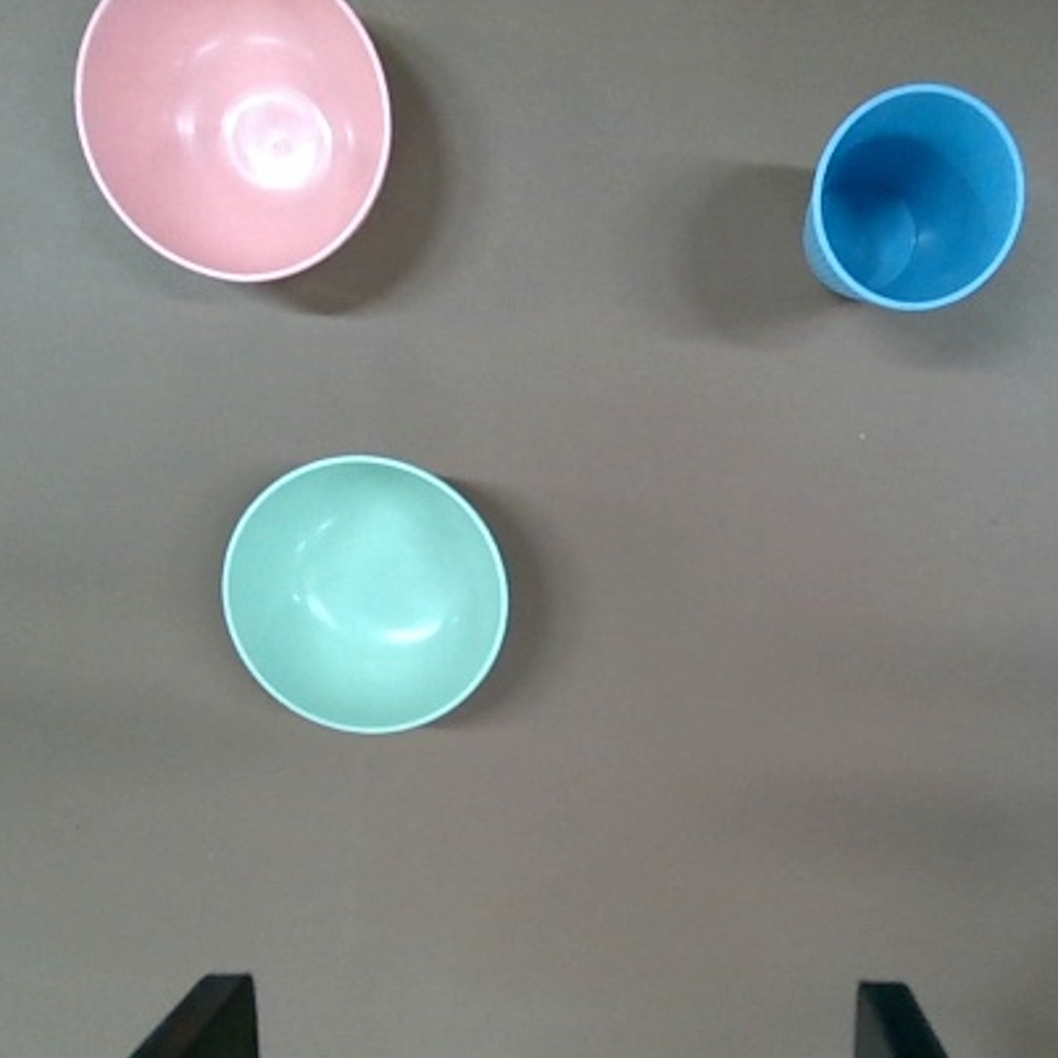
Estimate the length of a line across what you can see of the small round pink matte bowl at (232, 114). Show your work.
True size ≈ 13.1 cm
Edge pixels: (82, 139), (388, 139)
Size in the image = 388 − 82 = 306 px
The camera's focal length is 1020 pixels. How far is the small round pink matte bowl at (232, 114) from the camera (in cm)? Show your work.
Depth = focal length × true size / size in the image = 1020 × 13.1 / 306 = 43.7 cm
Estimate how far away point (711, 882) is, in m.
0.582
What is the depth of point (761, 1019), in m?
0.604
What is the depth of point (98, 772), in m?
0.563
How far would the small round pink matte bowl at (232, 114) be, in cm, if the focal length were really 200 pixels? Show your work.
Depth = focal length × true size / size in the image = 200 × 13.1 / 306 = 8.6 cm
